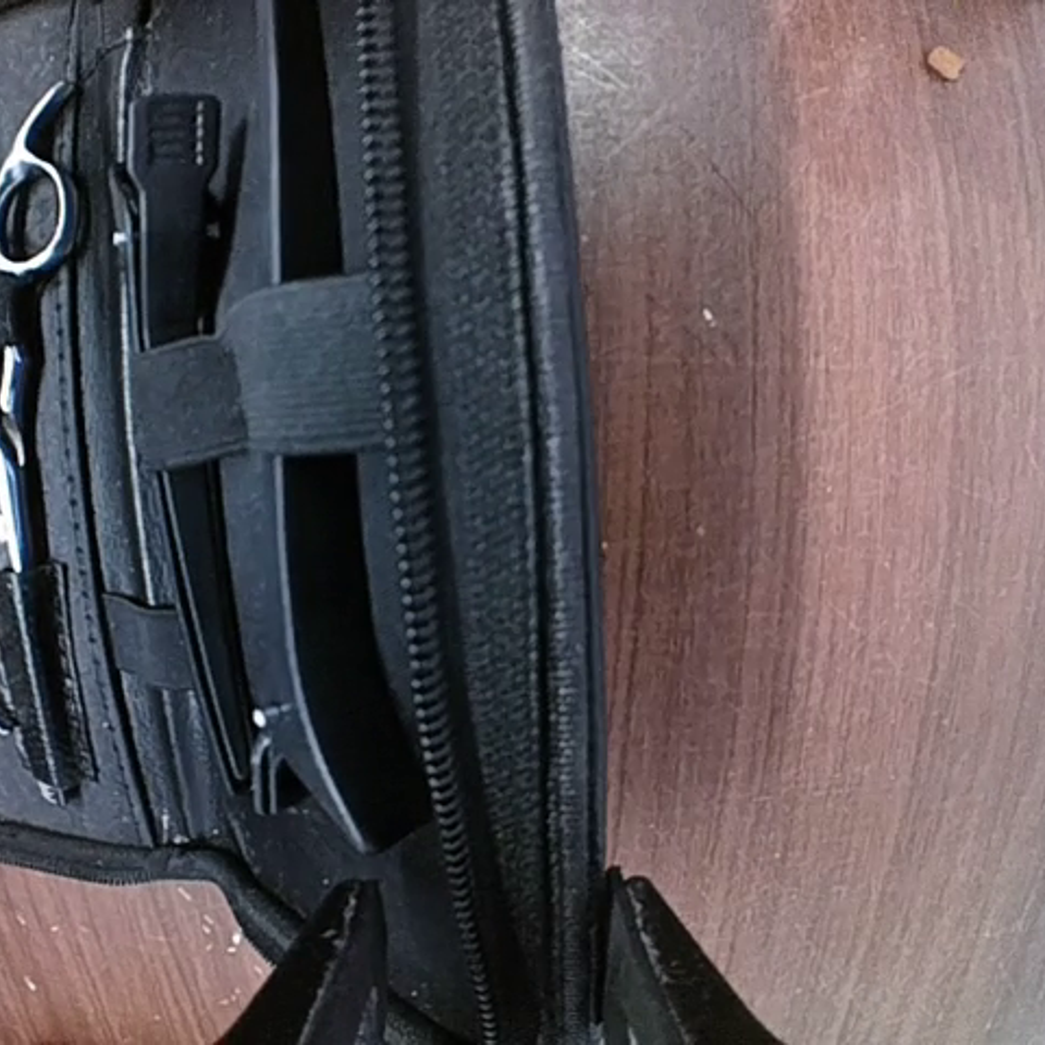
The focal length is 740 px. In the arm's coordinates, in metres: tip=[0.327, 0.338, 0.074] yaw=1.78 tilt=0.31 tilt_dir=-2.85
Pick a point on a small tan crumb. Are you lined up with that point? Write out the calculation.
Small tan crumb: pixel (943, 59)
Going straight down, the gripper lands at: (490, 913)
Gap right in the picture ≈ 0.106 m
Gap up in the picture ≈ 0.152 m
Picture right, in the arm's axes = (cos(yaw), sin(yaw)) = (cos(1.78), sin(1.78)) = (-0.208, 0.978)
Picture up, in the arm's axes = (-sin(yaw), cos(yaw)) = (-0.978, -0.208)
Move = gap right * picture right + gap up * picture up = 0.106 * (-0.208, 0.978) + 0.152 * (-0.978, -0.208) = (-0.171, 0.072) m
New position = tip + move = (0.327, 0.338) + (-0.171, 0.072) = (0.156, 0.410) m
Distance to move = sqrt((-0.171)^2 + 0.072^2) = 0.186 m
Lined up (within 0.02 m)? 0.186 >= 0.02, so no
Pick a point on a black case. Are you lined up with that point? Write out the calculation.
Black case: pixel (384, 784)
Going straight down, the gripper lands at: (490, 913)
Gap right in the picture ≈ -0.013 m
Gap up in the picture ≈ 0.022 m
Picture right, in the arm's axes = (cos(yaw), sin(yaw)) = (cos(1.78), sin(1.78)) = (-0.208, 0.978)
Picture up, in the arm's axes = (-sin(yaw), cos(yaw)) = (-0.978, -0.208)
Move = gap right * picture right + gap up * picture up = -0.013 * (-0.208, 0.978) + 0.022 * (-0.978, -0.208) = (-0.019, -0.017) m
New position = tip + move = (0.327, 0.338) + (-0.019, -0.017) = (0.308, 0.321) m
Distance to move = sqrt((-0.019)^2 + (-0.017)^2) = 0.025 m
Lined up (within 0.02 m)? 0.025 >= 0.02, so no
